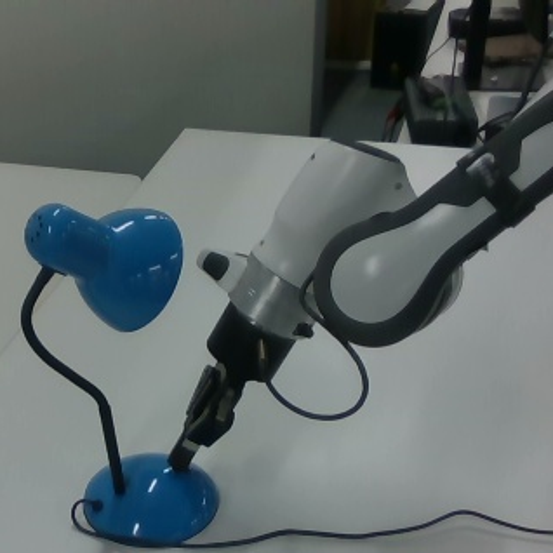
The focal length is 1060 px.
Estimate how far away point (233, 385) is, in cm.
99.8
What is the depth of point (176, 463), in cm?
106.4
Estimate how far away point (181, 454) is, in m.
1.059
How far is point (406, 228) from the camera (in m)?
0.822
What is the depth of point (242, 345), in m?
0.983
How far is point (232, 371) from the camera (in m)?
0.994
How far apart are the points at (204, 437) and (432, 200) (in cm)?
32.7
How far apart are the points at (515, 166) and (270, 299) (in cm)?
24.4
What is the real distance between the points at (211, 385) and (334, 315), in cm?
19.2
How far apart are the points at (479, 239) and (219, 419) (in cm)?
29.2
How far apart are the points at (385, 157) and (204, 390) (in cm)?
27.0
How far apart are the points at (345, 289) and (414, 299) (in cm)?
5.4
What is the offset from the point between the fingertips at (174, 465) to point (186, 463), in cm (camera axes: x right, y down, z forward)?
1.1, -0.3, -1.7
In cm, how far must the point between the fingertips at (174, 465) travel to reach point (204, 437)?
6.2
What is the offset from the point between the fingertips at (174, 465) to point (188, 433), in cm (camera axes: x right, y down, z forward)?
1.1, -3.3, -5.3
